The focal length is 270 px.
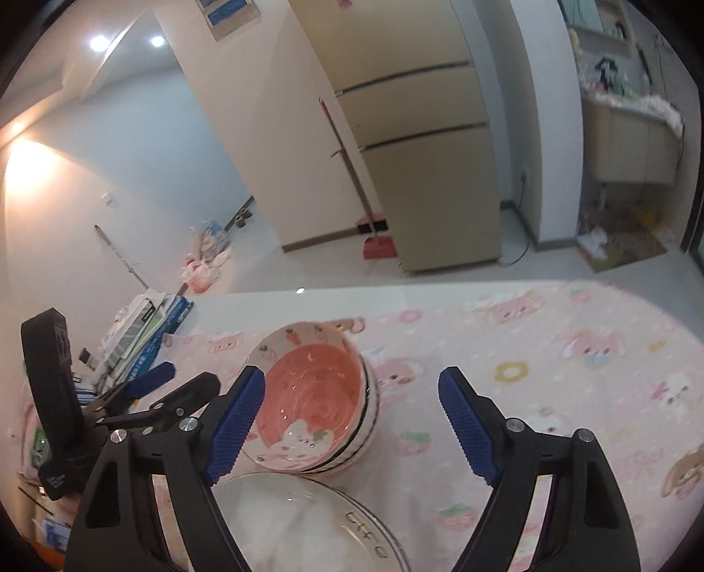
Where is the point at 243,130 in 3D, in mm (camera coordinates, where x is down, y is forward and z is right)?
(-1030, 1352, -676)

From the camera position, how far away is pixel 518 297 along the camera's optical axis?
0.894ft

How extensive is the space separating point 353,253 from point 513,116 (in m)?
1.280

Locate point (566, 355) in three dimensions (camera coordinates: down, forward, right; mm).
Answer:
(59, 204, 216)

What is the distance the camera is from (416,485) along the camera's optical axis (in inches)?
7.22

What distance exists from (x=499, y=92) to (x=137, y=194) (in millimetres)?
2957

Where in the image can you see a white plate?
(308, 528)

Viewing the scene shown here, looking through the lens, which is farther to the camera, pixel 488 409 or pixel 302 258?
pixel 302 258

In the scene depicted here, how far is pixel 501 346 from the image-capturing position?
24.3 cm

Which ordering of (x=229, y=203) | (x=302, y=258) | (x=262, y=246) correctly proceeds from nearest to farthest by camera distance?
1. (x=302, y=258)
2. (x=262, y=246)
3. (x=229, y=203)

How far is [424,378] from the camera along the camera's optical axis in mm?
254

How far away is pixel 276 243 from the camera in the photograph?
7.361ft

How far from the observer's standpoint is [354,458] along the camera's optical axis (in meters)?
0.172

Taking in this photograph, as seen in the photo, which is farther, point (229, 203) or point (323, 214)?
point (229, 203)

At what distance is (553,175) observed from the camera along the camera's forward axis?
0.874 metres

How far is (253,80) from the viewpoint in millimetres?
1095

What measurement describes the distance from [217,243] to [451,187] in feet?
8.064

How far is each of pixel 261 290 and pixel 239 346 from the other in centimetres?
153.0
